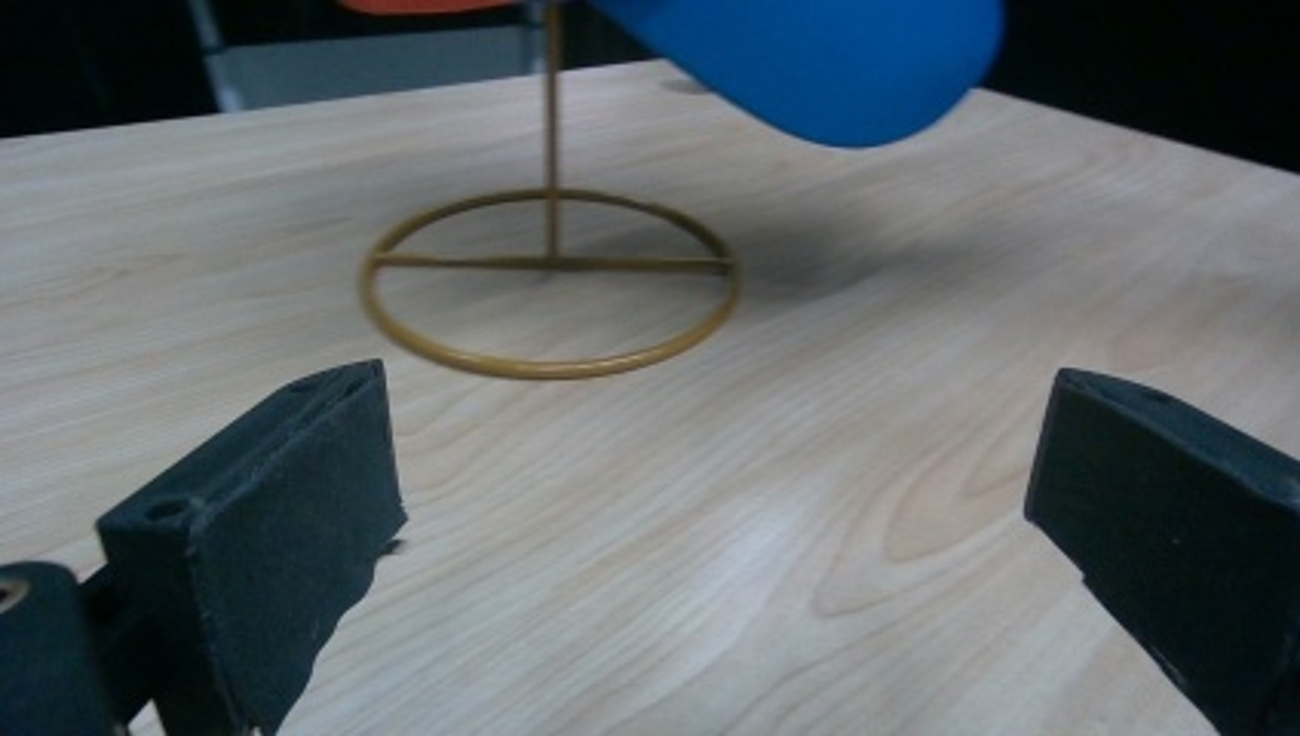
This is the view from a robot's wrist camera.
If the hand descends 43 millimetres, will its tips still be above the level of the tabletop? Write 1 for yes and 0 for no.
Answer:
1
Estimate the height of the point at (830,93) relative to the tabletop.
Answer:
88 millimetres
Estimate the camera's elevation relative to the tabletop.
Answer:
144 millimetres
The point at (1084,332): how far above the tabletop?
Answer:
0 millimetres
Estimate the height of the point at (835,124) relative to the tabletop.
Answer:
80 millimetres
